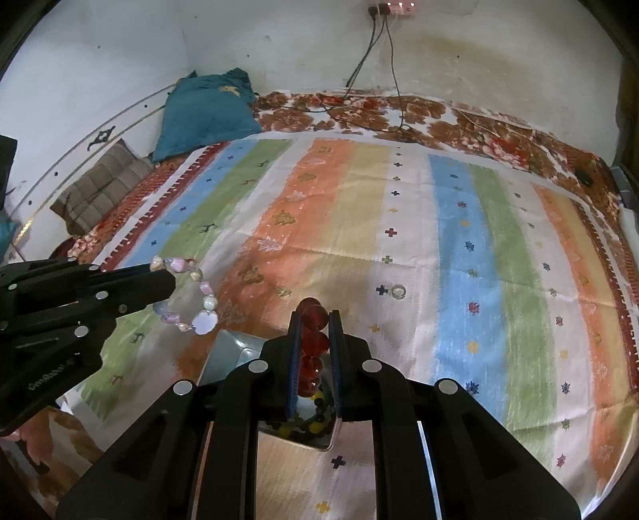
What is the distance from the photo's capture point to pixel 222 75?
836 mm

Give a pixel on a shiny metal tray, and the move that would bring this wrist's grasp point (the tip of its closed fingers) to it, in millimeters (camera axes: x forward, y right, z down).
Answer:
(227, 352), offset (119, -104, 65)

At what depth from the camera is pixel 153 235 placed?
45.4cm

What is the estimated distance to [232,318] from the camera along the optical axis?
315 millimetres

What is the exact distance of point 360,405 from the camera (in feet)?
0.213

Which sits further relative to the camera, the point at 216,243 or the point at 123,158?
the point at 123,158

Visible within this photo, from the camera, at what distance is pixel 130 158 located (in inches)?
25.12

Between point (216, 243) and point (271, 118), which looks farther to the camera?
point (271, 118)

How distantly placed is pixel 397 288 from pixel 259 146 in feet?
1.895

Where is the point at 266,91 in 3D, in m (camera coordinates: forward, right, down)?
(0.917, -0.242, -0.779)

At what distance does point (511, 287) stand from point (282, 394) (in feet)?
1.310

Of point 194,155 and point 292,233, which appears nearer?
point 292,233

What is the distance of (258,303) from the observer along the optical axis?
332 mm

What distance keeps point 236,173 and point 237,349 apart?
0.464m

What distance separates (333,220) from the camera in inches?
16.92

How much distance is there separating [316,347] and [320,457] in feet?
0.605

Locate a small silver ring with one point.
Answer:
(398, 291)

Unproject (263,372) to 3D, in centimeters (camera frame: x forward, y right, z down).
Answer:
(7.4, -1.8, 3.7)

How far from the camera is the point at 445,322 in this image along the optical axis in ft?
0.946
